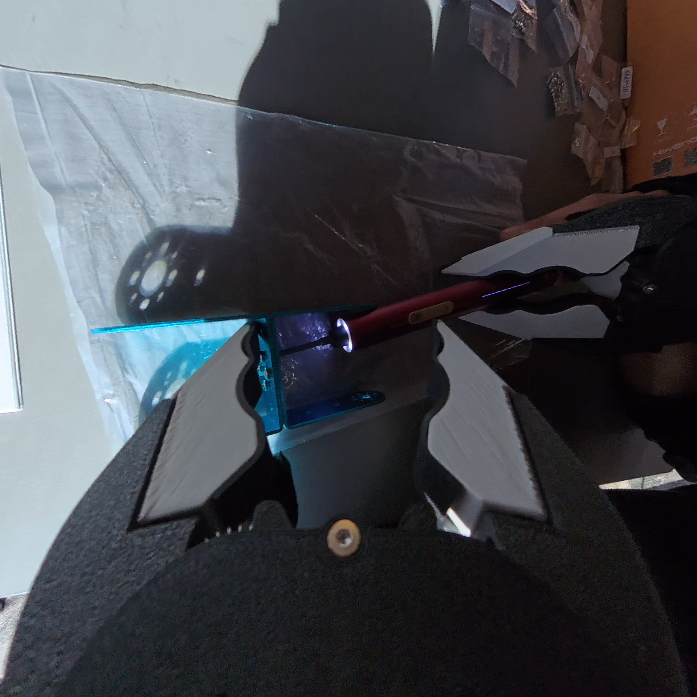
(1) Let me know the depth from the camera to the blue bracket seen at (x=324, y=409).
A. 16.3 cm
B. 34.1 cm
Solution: A
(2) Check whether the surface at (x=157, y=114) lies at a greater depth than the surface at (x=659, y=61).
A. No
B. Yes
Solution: A
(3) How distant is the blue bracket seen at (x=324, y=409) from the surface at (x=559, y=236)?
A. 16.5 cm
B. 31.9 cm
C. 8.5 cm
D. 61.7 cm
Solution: A
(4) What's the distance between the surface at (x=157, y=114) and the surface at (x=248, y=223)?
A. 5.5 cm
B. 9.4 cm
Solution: A
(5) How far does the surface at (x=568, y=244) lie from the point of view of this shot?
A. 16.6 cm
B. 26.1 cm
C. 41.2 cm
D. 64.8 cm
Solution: A
